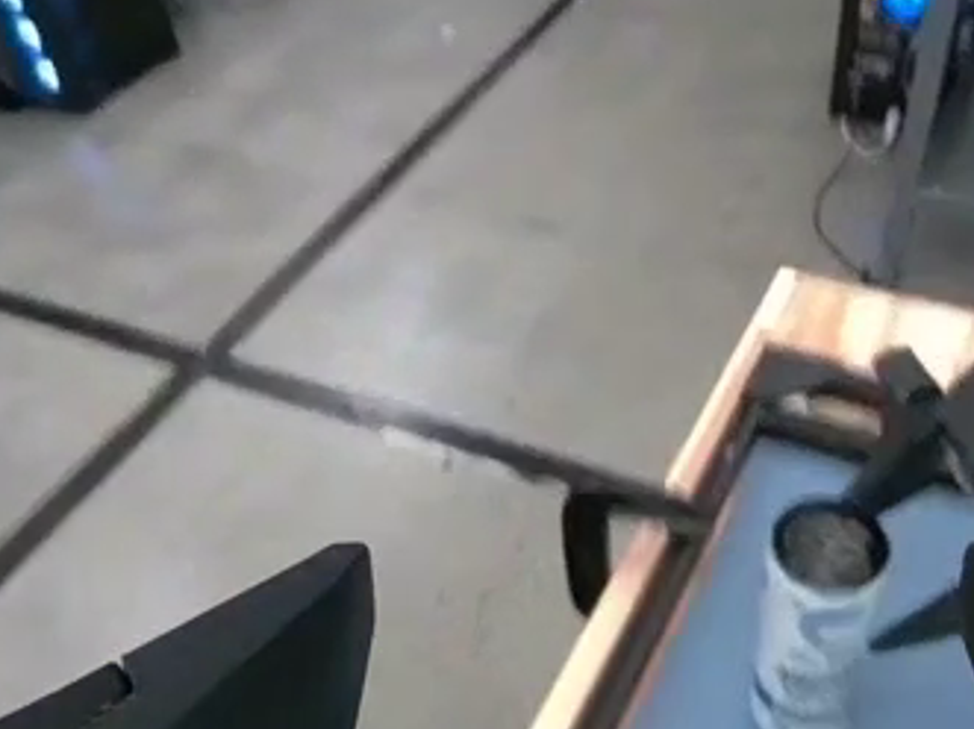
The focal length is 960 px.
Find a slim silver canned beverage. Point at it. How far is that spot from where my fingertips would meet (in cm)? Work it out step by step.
Where the fingertips would meet: pixel (668, 585), depth: about 11.0 cm
Slim silver canned beverage: pixel (828, 548), depth: about 44.2 cm
Forward = object depth - fingertip depth = 44.2 - 11.0 = 33.2 cm
Right of the fingertips: about 10.5 cm
Down from the fingertips: about 4.1 cm
Total distance = sqrt(forward^2 + right^2 + down^2) = sqrt(33.2^2 + 10.5^2 + 4.1^2) = 35.1 cm
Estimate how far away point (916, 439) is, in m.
0.479
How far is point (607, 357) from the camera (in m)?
1.984
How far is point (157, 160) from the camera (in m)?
2.670
